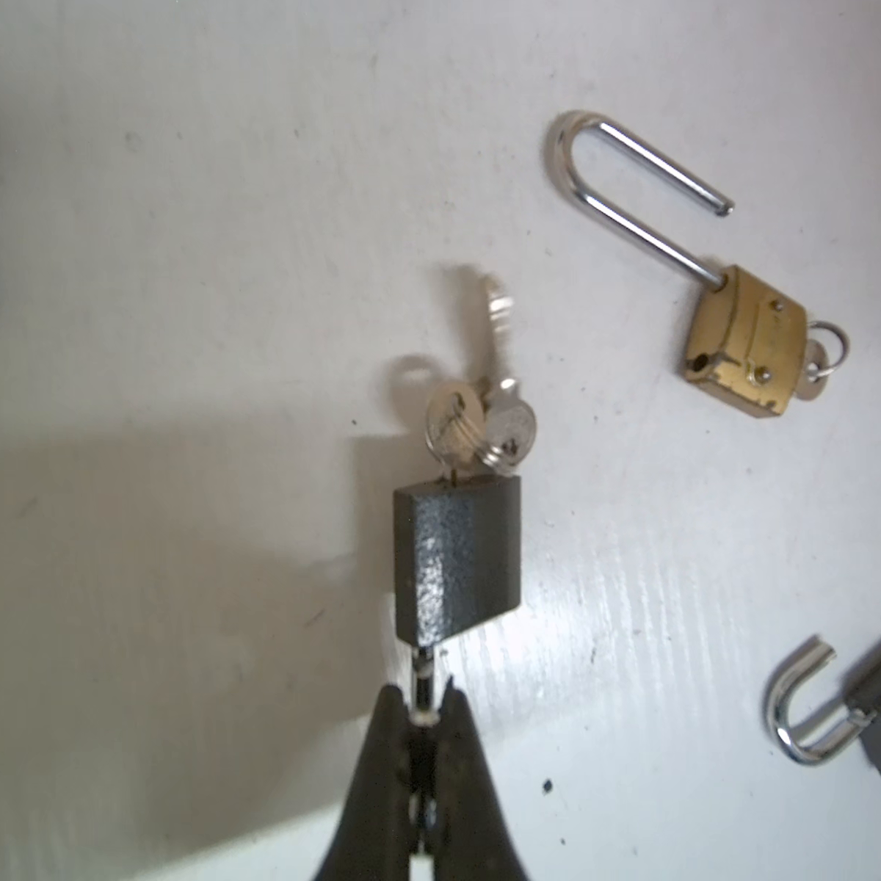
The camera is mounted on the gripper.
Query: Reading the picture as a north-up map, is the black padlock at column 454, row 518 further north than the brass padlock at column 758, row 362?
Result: No
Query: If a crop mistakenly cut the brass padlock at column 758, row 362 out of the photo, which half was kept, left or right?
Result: Left
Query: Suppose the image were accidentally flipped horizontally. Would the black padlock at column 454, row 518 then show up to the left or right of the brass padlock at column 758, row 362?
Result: Right
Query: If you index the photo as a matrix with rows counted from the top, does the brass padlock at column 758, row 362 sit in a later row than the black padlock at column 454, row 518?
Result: No
